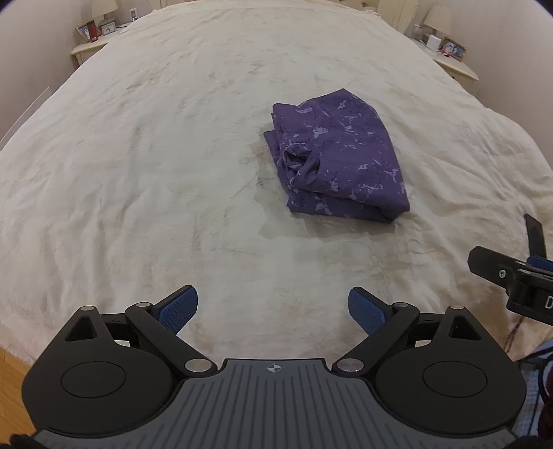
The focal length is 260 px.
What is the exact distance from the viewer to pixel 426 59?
78.3 cm

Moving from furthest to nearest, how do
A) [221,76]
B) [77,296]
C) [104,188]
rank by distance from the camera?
[221,76]
[104,188]
[77,296]

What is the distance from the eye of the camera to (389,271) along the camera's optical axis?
0.365 m

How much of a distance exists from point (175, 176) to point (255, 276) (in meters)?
0.227

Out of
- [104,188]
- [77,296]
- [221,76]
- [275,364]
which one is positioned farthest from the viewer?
[221,76]

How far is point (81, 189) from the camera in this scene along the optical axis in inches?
15.33

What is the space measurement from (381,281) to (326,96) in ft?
1.259

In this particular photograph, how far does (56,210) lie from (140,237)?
20.6 cm

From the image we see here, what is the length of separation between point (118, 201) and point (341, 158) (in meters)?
0.381

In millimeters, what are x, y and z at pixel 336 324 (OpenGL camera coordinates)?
(92, -118, -323)

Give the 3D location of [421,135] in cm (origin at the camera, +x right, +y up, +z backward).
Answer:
(36.1, 23.8, -49.4)

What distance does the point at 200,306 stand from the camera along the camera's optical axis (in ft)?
1.074

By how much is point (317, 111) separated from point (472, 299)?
1.459ft

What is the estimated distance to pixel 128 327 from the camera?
0.278 ft

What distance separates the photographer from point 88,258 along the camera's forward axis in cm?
33.6

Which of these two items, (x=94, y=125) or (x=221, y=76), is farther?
(x=221, y=76)

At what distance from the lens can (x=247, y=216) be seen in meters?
0.396

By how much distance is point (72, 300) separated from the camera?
0.299m

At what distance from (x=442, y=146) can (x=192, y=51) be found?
0.810 metres

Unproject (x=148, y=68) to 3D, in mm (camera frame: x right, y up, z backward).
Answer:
(-373, 524, -615)

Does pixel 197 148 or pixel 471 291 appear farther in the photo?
pixel 197 148

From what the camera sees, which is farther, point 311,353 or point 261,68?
point 261,68

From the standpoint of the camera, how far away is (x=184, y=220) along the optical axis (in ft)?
1.264
